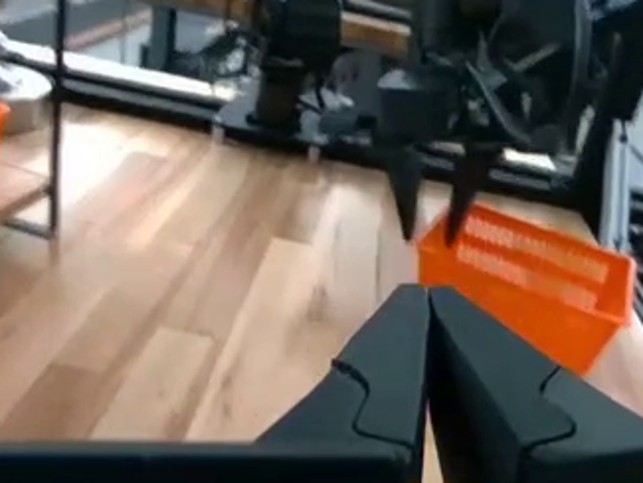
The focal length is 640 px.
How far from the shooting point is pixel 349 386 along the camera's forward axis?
0.069 m

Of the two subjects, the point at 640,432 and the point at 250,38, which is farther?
the point at 250,38

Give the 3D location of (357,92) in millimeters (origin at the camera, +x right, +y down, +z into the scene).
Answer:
(40, -161, 684)

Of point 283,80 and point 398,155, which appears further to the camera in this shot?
point 283,80

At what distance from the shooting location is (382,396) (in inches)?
2.63

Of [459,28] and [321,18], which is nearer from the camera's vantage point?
[459,28]

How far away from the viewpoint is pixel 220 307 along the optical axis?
1.485 feet

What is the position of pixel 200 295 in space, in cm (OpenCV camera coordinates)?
(-8.3, 3.8, 46.3)

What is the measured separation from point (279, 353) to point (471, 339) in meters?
0.348

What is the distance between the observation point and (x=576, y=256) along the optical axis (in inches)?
19.98

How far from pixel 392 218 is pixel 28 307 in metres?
0.328

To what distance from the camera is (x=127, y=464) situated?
0.116 ft

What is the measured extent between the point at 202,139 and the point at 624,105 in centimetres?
46.2

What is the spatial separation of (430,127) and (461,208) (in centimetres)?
7.5

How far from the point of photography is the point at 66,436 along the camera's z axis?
1.115 ft

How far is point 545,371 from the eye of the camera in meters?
0.072

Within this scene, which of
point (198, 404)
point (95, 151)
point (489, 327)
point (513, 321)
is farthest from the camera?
point (95, 151)

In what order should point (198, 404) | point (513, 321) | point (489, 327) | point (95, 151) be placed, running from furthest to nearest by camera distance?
1. point (95, 151)
2. point (513, 321)
3. point (198, 404)
4. point (489, 327)

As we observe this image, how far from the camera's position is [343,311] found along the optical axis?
18.59 inches

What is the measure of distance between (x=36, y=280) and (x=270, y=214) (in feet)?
0.680

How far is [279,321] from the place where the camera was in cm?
44.9

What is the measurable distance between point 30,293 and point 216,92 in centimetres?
46.2

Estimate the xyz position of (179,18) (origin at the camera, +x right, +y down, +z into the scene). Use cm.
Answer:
(-39.4, -62.3, 179.8)
